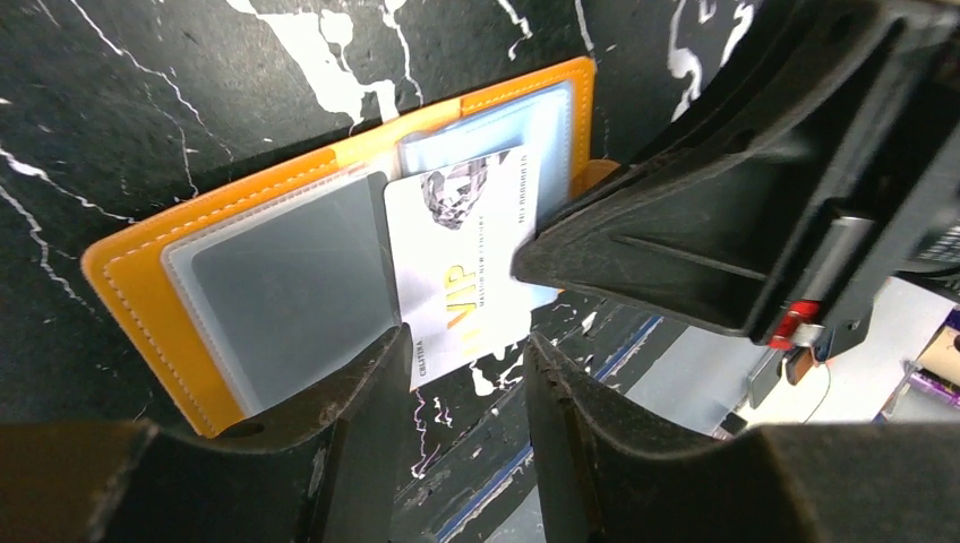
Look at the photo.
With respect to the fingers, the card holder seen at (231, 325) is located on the left.
